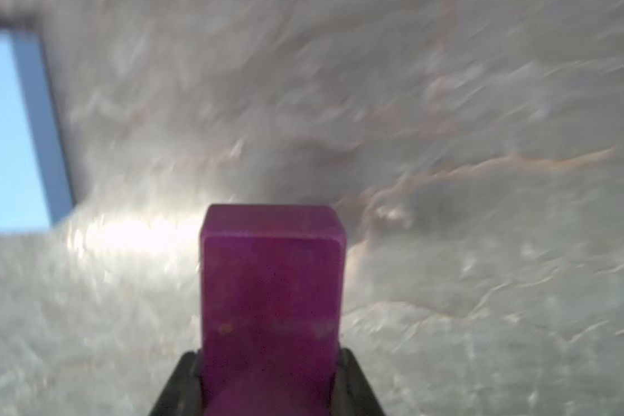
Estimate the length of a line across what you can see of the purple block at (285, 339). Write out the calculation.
True size: about 2.8 cm
Edges: (202, 339), (338, 339)
Apparent size = 338 - 202 = 136 px
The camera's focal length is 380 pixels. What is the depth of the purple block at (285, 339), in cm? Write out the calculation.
Depth = focal length * true size / apparent size = 380 * 2.8 / 136 = 7.8 cm
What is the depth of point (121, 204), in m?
0.143
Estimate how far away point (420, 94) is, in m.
0.125
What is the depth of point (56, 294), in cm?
15.6
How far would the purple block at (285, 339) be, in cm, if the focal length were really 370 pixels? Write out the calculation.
Depth = focal length * true size / apparent size = 370 * 2.8 / 136 = 7.6 cm
